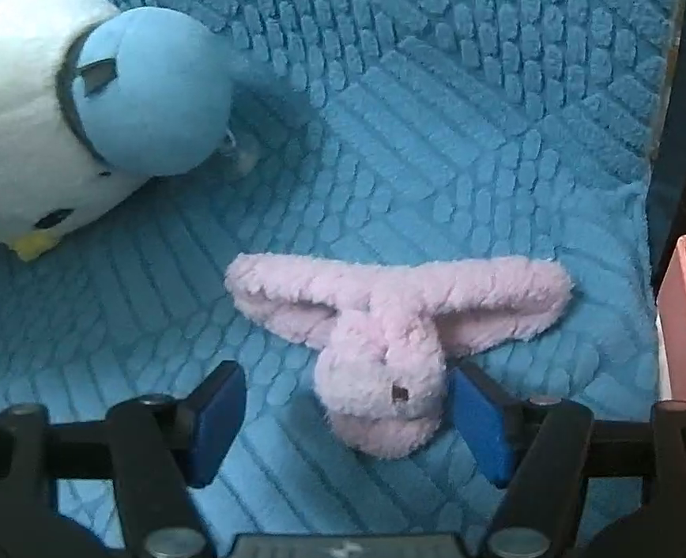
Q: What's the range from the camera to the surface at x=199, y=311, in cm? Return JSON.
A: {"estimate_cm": 21.8}
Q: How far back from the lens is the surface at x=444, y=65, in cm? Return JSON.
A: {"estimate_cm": 21.1}
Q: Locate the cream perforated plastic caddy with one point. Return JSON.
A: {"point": null}
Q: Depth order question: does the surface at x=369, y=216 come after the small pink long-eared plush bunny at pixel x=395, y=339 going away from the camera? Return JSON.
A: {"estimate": true}
